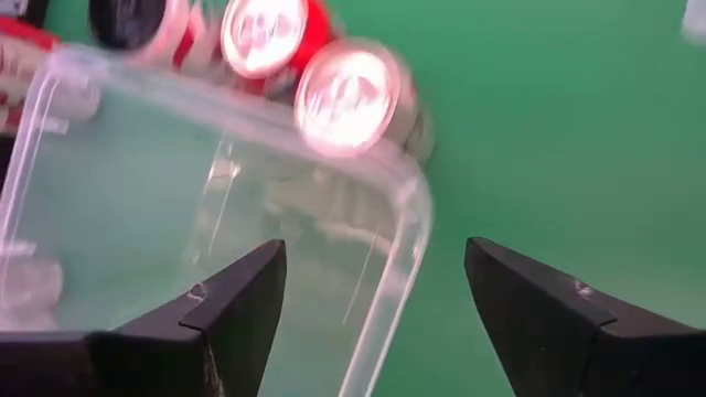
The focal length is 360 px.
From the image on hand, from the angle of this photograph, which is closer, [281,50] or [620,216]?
[281,50]

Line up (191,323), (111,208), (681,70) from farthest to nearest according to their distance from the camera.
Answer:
(111,208)
(681,70)
(191,323)

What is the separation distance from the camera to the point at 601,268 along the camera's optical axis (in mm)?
250

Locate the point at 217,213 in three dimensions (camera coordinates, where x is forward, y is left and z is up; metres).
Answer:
(0.356, 0.133, -0.015)

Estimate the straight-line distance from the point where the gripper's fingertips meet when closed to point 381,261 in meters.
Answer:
0.20

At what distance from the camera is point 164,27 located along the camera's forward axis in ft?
0.60

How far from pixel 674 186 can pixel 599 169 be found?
4.5 centimetres

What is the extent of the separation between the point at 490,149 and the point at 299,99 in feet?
0.53

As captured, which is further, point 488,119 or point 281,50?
point 488,119

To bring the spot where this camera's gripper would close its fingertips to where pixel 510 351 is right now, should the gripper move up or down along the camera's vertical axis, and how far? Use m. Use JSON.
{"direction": "down", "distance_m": 0.020}

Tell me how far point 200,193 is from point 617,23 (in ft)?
1.23

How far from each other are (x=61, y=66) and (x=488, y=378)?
36.6 centimetres

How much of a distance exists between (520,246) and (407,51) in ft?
0.58

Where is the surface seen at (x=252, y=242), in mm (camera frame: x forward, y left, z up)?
(343, 95, -42)

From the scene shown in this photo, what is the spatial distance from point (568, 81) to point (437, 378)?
9.75 inches

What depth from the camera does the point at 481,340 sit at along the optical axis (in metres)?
0.28

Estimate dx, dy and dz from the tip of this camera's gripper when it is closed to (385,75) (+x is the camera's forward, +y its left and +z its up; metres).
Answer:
(0.064, -0.006, 0.078)

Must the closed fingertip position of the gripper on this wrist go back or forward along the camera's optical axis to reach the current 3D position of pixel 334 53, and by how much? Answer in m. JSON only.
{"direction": "forward", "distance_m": 0.073}

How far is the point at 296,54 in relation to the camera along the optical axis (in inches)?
7.59

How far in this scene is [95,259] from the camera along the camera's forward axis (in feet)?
1.35

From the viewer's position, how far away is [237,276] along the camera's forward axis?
79 millimetres

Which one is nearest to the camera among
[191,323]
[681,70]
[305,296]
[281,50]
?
[191,323]

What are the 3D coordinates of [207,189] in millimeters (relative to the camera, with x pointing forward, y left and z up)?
(360, 144, 9)

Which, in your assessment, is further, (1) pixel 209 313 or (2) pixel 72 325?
(2) pixel 72 325

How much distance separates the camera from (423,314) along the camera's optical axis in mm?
291

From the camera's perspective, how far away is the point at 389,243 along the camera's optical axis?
0.30 meters

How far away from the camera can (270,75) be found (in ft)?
0.67
